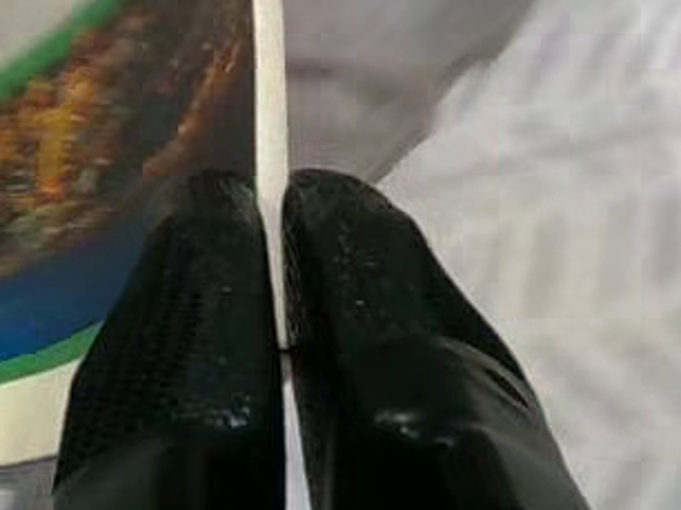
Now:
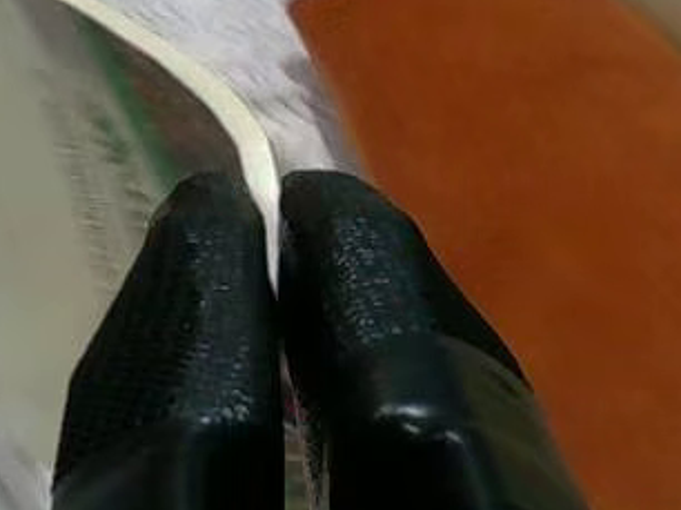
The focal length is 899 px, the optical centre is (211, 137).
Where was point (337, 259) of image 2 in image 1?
on the gripper
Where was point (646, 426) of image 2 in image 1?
out of view
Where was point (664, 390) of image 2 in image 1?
out of view
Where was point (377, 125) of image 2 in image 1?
out of view
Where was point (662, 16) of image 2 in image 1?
out of view
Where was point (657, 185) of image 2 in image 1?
out of view
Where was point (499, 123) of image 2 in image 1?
out of view
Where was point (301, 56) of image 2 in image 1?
out of view
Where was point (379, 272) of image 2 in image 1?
on the gripper
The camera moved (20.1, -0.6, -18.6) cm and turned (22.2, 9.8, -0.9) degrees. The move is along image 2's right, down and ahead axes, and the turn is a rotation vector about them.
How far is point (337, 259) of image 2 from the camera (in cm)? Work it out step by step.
Match in image 1: it moves with the camera, so can't triangulate
Depth: about 7.5 cm
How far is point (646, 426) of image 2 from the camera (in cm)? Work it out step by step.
Match in image 1: out of view, so can't triangulate
Depth: about 33.6 cm
